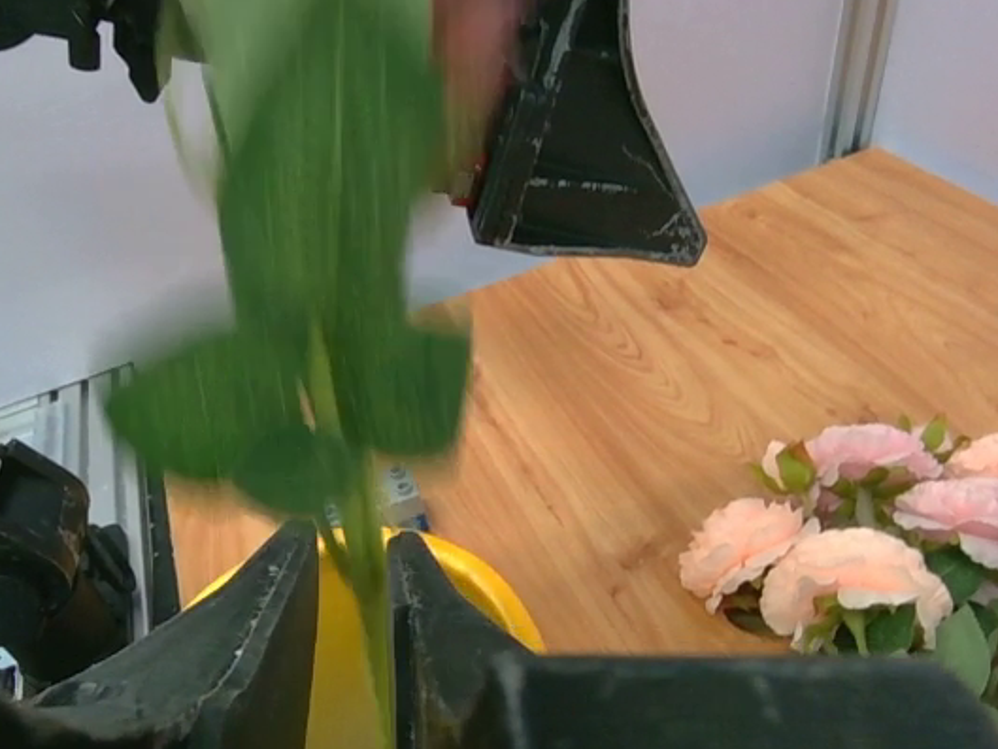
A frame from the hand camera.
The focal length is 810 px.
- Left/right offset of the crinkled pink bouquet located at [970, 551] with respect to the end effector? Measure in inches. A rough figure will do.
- The side-to-side move that centers the gripper on the crinkled pink bouquet located at [970, 551] is 11 in to the right.
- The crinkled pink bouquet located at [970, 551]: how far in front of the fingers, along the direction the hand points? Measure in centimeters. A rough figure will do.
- The fingertips would draw level with the crinkled pink bouquet located at [970, 551] after a forward move of 13 cm.
